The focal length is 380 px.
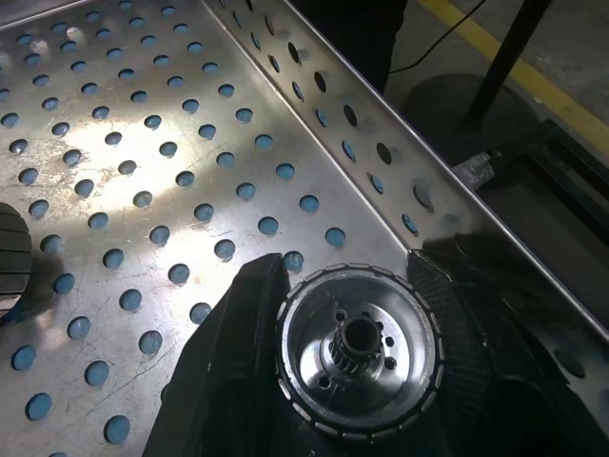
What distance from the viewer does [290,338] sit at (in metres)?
0.083

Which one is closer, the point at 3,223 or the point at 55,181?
the point at 3,223

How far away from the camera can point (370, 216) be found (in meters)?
0.134

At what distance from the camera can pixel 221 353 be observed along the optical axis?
0.215ft

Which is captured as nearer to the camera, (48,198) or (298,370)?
(298,370)

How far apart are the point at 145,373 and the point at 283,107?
115 millimetres

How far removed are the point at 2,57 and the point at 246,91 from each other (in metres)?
0.120

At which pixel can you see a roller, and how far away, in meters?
[360,353], 0.076 meters

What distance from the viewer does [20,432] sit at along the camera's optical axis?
102 millimetres

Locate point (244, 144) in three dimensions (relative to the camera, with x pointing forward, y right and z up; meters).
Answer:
(0.149, -0.024, 0.035)

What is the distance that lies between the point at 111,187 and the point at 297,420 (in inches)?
4.32

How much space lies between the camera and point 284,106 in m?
0.161

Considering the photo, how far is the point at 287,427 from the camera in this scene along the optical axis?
0.265 feet

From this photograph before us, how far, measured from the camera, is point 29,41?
17.9cm

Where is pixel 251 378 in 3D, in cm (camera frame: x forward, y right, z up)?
(6.2, -0.9, -2.5)

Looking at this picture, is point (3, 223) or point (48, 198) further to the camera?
point (48, 198)

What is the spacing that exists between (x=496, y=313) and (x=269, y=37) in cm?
13.5

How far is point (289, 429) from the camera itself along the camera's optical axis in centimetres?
8.1
